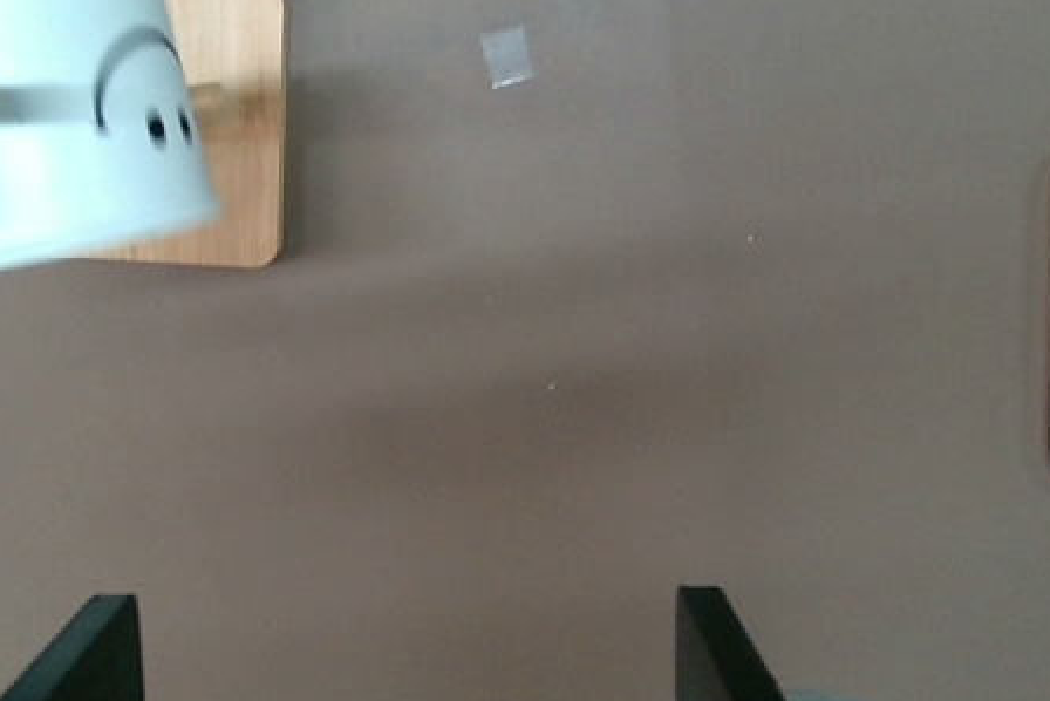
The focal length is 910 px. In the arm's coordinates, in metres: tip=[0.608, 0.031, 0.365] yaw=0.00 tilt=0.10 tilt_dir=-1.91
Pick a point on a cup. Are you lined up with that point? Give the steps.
Cup: pixel (29, 97)
Going straight down, the gripper lands at: (474, 261)
Gap right in the picture ≈ -0.103 m
Gap up in the picture ≈ 0.095 m
Picture right, in the arm's axes = (cos(yaw), sin(yaw)) = (cos(0.00), sin(0.00)) = (1.000, 0.000)
Picture up, in the arm's axes = (-sin(yaw), cos(yaw)) = (0.000, 1.000)
Move = gap right · picture right + gap up · picture up = -0.103 · (1.000, 0.000) + 0.095 · (0.000, 1.000) = (-0.103, 0.095) m
Target = tip + move = (0.608, 0.031) + (-0.103, 0.095) = (0.505, 0.126) m
Length of the move = √((-0.103)² + 0.095²) = 0.140 m
Lined up (within 0.02 m)? 0.140 ≥ 0.02, so no
